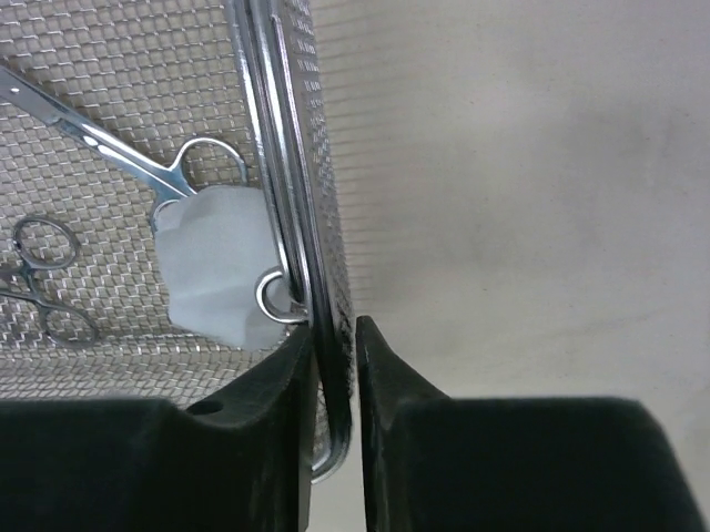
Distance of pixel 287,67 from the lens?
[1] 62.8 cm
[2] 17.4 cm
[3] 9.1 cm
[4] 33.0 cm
[3] 9.1 cm
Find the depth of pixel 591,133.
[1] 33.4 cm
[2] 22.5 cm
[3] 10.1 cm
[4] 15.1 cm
[4] 15.1 cm
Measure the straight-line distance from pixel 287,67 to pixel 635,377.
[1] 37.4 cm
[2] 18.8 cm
[2] 18.8 cm
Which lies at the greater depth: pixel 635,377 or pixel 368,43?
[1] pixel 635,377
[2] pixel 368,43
[1] pixel 635,377
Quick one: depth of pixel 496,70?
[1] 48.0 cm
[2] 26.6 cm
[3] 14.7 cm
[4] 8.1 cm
[3] 14.7 cm
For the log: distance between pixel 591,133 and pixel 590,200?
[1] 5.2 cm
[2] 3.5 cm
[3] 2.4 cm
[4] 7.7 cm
[3] 2.4 cm
